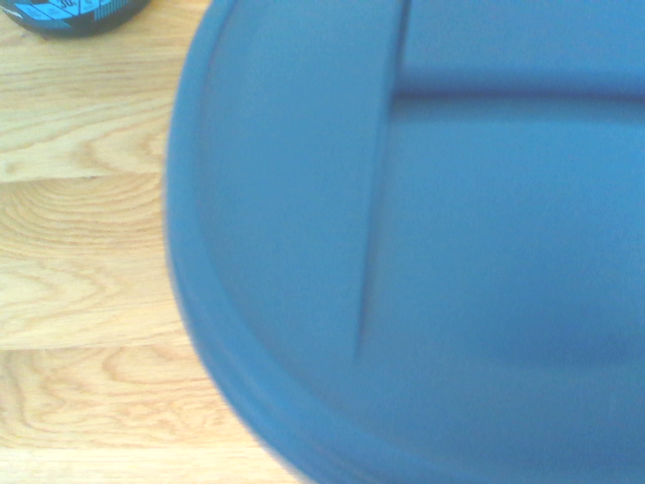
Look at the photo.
how far point x=24, y=48 from point x=142, y=401
(Unit: millimetres) Reply in plain English. About 245 millimetres, straight-line.
Give the depth of point x=27, y=465 relative to the camera. (Unit: millimetres) Reply in plain English. That's 298 millimetres.
Point x=142, y=401: more than 600 millimetres from the lens or not? Return a boolean. false
Depth reading at point x=74, y=213 (millimetres)? Reply in plain English. Maybe 346 millimetres.
Tell me the distance between point x=74, y=213 and point x=155, y=223. (Unit: millimetres) Reply in plain English. ~49 millimetres
Distance of point x=127, y=257 from the lens (millimetres)? Reply in plain English. It's about 331 millimetres away.
